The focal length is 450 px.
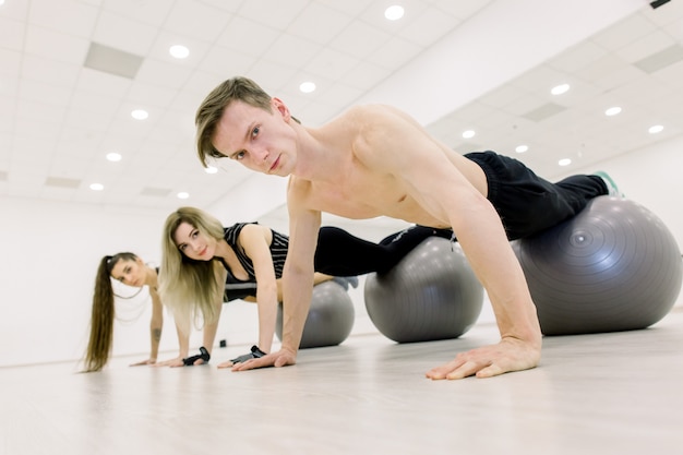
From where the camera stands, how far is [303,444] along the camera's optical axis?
18.4 inches

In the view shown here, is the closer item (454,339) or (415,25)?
(454,339)

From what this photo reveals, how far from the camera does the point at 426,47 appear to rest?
4.70 m

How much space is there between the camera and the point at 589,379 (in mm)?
713

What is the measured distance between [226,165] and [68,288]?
3.92 meters

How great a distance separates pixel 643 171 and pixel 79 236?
985 centimetres

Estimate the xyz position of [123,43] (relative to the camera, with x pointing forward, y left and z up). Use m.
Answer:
(4.25, 2.07, 1.75)

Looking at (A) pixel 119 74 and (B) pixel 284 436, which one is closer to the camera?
(B) pixel 284 436

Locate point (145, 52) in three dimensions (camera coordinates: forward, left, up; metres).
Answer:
(4.43, 1.94, 1.73)

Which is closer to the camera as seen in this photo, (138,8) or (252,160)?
(252,160)

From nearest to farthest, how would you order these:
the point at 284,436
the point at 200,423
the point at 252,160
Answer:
the point at 284,436, the point at 200,423, the point at 252,160

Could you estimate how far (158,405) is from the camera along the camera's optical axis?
938mm

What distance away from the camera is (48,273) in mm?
8008

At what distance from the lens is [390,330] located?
8.71ft

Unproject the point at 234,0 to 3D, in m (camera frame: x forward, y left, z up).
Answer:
(3.84, 0.92, 1.95)

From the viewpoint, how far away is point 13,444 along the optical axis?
26.7 inches

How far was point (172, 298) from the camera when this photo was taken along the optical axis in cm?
258

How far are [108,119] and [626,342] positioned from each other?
5.94m

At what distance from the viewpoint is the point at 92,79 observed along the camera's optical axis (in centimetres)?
480

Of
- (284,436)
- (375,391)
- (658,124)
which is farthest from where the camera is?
(658,124)

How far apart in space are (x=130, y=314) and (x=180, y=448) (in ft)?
30.8

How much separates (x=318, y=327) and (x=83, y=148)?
4.89m

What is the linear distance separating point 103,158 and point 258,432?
7068 millimetres
